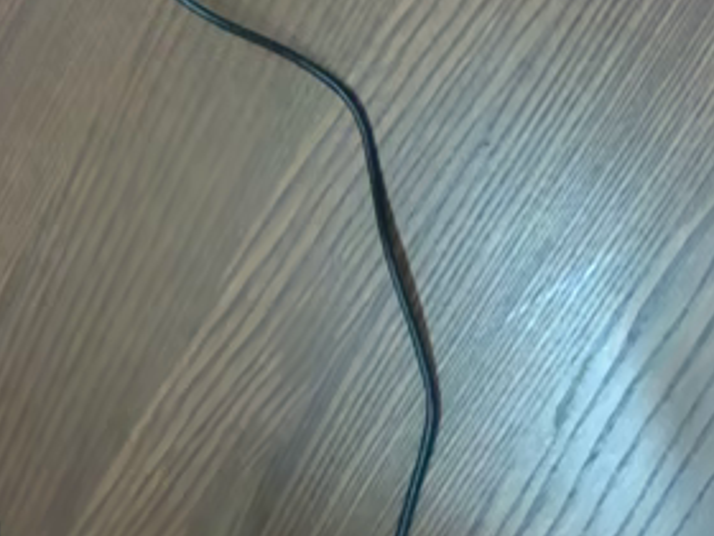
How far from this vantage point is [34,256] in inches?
18.34

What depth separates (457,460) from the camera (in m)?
0.356

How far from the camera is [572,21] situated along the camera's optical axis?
0.347 metres

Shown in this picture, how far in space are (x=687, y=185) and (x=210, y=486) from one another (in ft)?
0.855

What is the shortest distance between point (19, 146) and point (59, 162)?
1.30 inches

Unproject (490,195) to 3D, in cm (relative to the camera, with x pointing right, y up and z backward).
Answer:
(5.8, 3.1, -35.7)

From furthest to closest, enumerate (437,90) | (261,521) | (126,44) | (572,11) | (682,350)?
(126,44) → (261,521) → (437,90) → (572,11) → (682,350)

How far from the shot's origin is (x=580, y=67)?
0.345 meters

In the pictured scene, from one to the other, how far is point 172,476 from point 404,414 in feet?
0.428

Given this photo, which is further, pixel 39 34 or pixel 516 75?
pixel 39 34

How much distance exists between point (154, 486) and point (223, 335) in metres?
0.087

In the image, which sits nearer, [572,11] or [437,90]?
[572,11]

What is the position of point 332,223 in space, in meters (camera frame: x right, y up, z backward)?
(-0.011, 0.021, -0.389)

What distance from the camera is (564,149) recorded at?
34.5cm

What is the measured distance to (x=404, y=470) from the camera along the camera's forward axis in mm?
366

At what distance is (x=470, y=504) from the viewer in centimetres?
35.3

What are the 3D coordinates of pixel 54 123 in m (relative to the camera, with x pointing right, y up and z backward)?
(-0.167, 0.080, -0.465)

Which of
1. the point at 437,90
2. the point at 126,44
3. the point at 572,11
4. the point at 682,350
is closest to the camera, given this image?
the point at 682,350

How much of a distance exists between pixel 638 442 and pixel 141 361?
248 millimetres

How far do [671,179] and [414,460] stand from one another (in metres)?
0.161

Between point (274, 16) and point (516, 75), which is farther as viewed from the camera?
point (274, 16)

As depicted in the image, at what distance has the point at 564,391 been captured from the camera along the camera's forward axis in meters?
0.339

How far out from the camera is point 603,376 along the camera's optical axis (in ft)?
1.091
